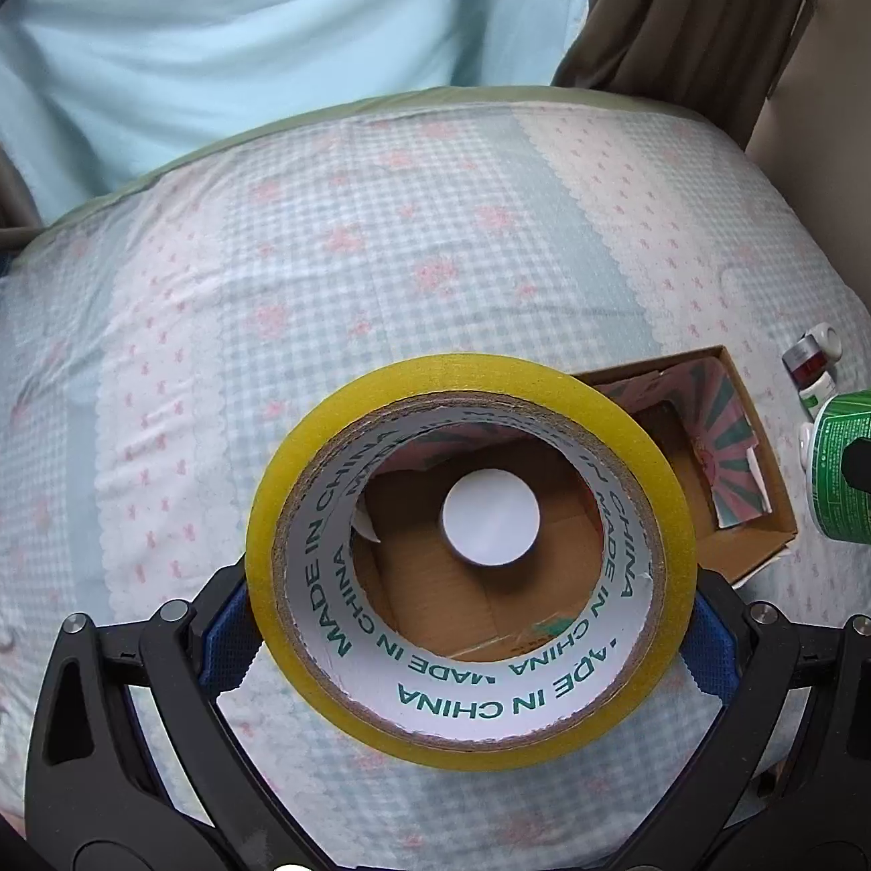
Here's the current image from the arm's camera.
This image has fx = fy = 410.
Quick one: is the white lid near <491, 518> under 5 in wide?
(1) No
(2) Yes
(2)
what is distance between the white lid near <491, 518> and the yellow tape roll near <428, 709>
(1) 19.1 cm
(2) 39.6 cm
(1)
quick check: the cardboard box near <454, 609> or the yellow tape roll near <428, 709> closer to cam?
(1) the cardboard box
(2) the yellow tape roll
(2)
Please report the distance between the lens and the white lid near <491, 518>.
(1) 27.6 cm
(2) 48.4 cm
(1)
